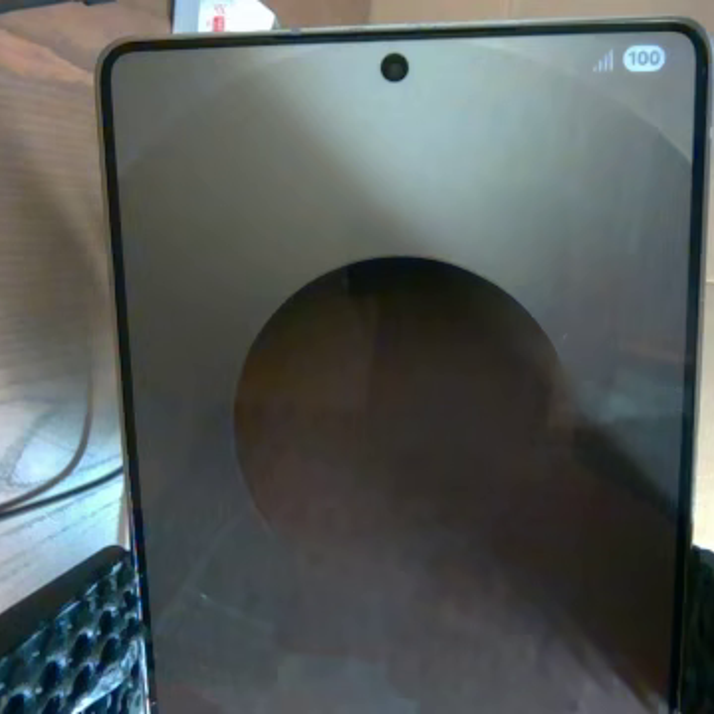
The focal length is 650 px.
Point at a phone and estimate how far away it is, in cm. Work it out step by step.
Position in the image: (407, 195)
Endpoints: (122, 374), (697, 365)
Size in the image = sqrt((697 - 122)^2 + (374 - 365)^2) = 575 px
True size: about 7.9 cm
Distance = focal length * true size / size in the image = 650 * 7.9 / 575 = 8.9 cm
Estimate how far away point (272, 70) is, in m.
0.082
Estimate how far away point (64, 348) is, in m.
0.381
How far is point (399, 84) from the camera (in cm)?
8.2
